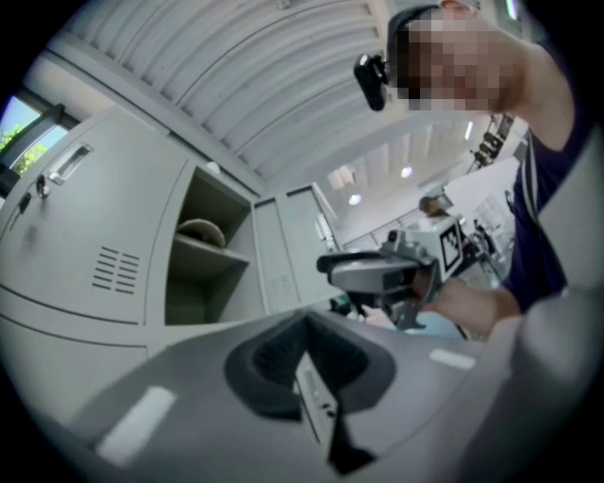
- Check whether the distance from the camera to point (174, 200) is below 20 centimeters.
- no
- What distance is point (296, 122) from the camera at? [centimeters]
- 116.9 centimeters
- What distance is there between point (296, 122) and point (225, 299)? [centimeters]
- 158.4 centimeters
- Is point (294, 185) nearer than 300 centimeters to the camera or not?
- yes
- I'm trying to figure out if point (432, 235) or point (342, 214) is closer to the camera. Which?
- point (432, 235)
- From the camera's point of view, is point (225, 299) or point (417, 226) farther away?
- point (225, 299)
